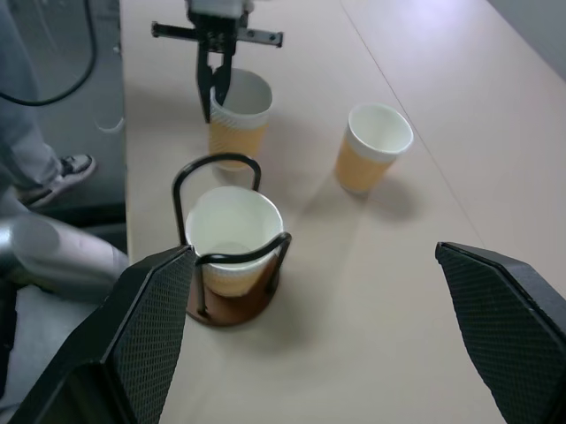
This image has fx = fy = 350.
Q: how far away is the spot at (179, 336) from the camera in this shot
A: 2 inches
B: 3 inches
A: B
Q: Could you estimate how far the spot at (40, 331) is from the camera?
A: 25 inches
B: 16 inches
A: B
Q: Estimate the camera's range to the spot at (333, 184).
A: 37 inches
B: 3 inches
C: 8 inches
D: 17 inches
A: D
